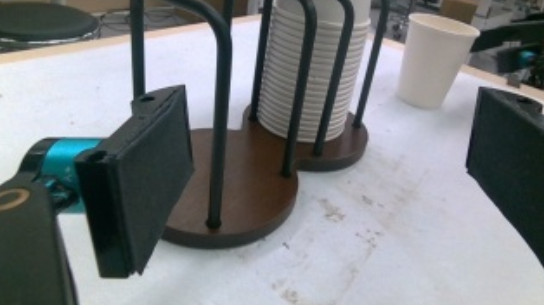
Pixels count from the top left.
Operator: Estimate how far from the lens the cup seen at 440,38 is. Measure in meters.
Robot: 0.38 m.
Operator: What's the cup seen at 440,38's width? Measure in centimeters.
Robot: 6 cm.
